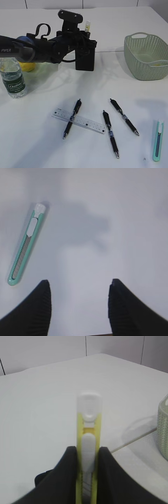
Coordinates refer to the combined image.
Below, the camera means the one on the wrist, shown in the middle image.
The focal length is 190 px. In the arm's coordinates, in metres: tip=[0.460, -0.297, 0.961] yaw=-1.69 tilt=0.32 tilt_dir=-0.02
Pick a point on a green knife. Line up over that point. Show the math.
Green knife: at (27, 250)
Spot straight below the gripper: (80, 248)
Error right in the image: about -0.079 m
Error up in the image: about 0.000 m
Image right, in the arm's axes = (cos(yaw), sin(yaw)) = (cos(-1.69), sin(-1.69)) = (-0.119, -0.993)
Image up, in the arm's axes = (-sin(yaw), cos(yaw)) = (0.993, -0.119)
Move = error right * image right + error up * image up = -0.079 * (-0.119, -0.993) + 0.000 * (0.993, -0.119) = (0.009, 0.078) m
New position = tip + move = (0.460, -0.297) + (0.009, 0.078) = (0.469, -0.219) m
Length of the move = sqrt(0.009^2 + 0.078^2) = 0.079 m
Lined up to begin with (within 0.02 m)? 0.079 >= 0.02, so no
